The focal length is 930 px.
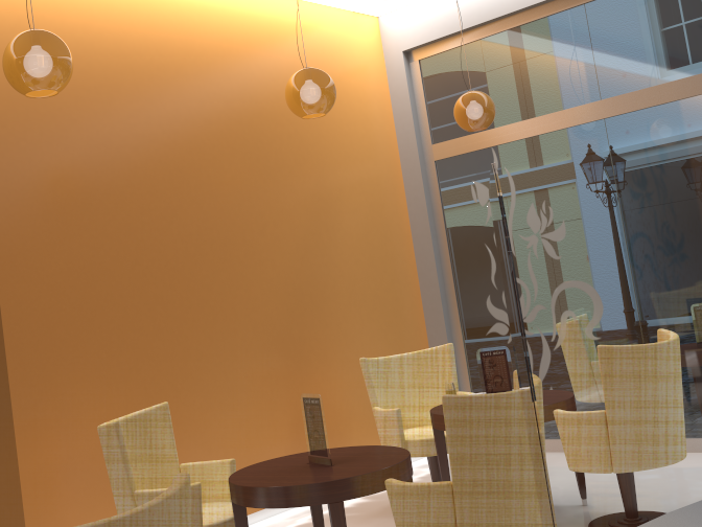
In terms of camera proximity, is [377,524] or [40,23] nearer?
[40,23]

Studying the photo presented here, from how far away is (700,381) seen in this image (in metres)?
6.81

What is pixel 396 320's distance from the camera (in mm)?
7825

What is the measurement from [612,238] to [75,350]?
159 inches

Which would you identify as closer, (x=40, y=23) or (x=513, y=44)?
(x=40, y=23)

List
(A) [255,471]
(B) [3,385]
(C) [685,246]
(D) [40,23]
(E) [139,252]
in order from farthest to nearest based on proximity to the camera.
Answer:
(C) [685,246] > (E) [139,252] > (D) [40,23] > (B) [3,385] > (A) [255,471]

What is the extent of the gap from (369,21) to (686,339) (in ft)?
12.2

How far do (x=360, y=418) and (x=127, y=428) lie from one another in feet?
8.91

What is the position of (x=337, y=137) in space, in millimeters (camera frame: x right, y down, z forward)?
(-108, -1031, 7554)

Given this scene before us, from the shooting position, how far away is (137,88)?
599 cm

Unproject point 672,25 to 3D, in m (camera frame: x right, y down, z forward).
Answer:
(2.30, -1.71, 6.74)

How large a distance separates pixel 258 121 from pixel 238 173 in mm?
482

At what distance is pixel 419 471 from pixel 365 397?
2.45 ft

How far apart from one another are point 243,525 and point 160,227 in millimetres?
2314

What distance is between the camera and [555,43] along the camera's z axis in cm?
730

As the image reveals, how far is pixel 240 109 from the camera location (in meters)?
6.72

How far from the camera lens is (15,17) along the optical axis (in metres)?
5.33

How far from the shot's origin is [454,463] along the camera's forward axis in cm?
368

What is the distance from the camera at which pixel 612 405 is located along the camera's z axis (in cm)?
492

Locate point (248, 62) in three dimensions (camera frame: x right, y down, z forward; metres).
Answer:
(-0.77, -1.51, 6.85)

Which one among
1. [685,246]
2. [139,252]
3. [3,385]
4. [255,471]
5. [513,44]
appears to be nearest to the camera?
[255,471]

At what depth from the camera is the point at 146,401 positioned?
18.8 ft

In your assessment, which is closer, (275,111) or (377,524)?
(377,524)
